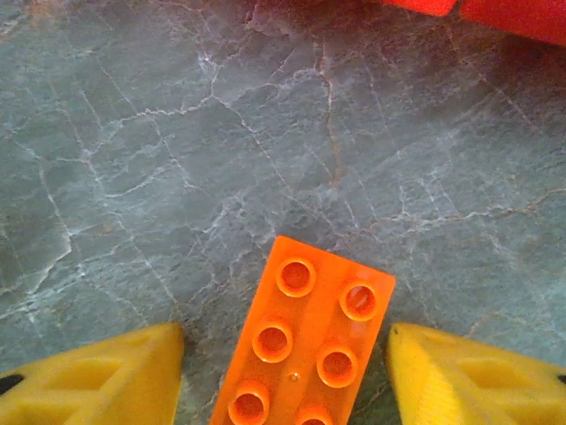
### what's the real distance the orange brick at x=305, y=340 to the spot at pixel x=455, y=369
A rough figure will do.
Estimated: 3 cm.

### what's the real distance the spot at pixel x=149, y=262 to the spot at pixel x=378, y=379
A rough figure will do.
Estimated: 7 cm.

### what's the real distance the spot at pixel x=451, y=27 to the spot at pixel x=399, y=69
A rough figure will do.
Estimated: 2 cm.

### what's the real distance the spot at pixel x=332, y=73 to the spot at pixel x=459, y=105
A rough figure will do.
Estimated: 4 cm.

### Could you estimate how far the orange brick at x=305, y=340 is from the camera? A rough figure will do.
8 cm.

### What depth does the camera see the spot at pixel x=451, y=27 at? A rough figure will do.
10 cm or so.

